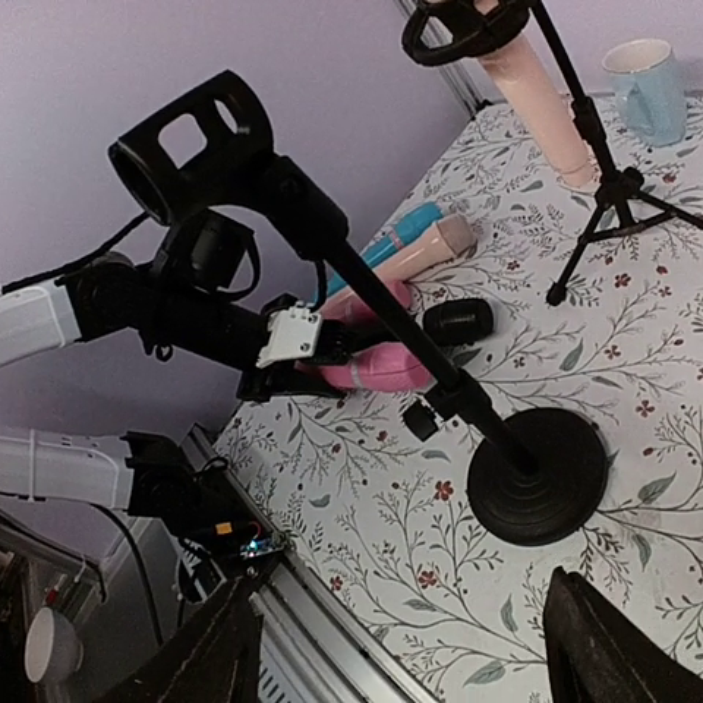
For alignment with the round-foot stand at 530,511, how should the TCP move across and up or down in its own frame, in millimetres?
Right: 98mm and down: 162mm.
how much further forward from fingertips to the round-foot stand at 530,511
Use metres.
0.192m.
